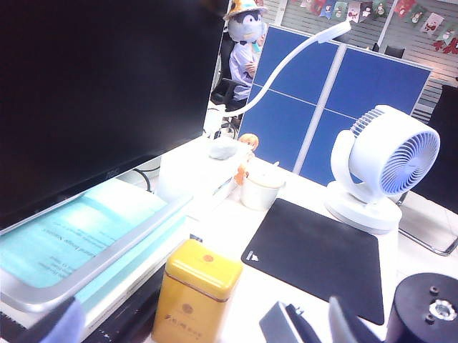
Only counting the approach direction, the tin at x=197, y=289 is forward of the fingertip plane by 19.7 centimetres.
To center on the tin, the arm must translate left.
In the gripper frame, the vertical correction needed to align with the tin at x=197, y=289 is 21.9 centimetres down.
